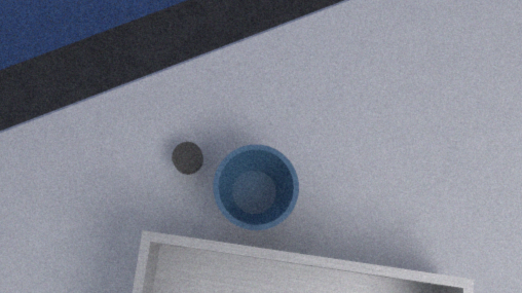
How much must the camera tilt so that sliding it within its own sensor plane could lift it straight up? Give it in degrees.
81 deg.

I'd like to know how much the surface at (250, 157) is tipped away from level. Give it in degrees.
76 deg.

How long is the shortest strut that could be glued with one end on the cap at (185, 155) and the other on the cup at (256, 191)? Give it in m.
0.019 meters.

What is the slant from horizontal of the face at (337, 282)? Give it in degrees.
0 deg.

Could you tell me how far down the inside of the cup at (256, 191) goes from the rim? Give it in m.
0.037 meters.

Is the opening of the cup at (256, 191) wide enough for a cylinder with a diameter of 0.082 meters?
No.

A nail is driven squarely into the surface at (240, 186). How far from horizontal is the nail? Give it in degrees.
89 deg.

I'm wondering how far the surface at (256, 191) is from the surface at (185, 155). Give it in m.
0.055 meters.

